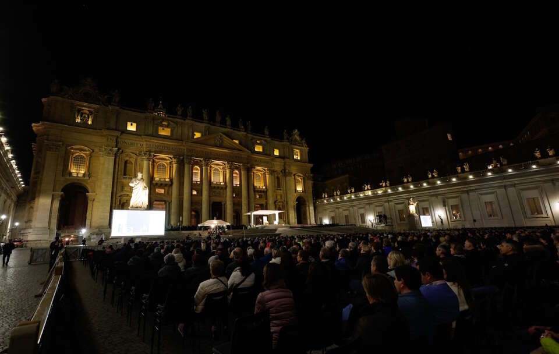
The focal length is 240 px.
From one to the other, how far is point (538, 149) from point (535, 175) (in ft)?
10.7

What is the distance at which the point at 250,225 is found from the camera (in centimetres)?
3266

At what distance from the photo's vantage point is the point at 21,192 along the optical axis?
42.4 metres

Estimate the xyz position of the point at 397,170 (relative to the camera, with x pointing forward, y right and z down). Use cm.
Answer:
(4084, 1986, -103)

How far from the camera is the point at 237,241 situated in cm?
1370

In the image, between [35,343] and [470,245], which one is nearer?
[35,343]

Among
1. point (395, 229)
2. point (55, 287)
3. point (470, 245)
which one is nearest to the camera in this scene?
point (55, 287)

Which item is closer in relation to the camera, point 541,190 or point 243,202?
point 541,190

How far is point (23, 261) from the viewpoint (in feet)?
49.8

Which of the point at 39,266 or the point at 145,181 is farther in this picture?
the point at 145,181

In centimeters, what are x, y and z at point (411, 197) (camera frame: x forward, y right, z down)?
(3322, 1814, 283)

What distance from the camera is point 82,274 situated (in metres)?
11.3

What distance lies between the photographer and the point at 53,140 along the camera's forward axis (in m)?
25.5

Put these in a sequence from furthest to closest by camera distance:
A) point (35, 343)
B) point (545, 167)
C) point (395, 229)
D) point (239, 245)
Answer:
point (395, 229)
point (545, 167)
point (239, 245)
point (35, 343)

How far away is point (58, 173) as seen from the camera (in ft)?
82.7

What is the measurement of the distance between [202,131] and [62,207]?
1904 centimetres

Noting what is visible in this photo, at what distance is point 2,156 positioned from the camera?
2214cm

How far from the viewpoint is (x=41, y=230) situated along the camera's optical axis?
2302 cm

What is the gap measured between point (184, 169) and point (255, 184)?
38.7 ft

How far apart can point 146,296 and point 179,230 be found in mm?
22807

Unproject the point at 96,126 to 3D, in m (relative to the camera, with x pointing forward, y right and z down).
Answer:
(28.34, -21.33, -5.95)

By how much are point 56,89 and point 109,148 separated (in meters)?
8.58

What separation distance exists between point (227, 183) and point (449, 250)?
3182 cm
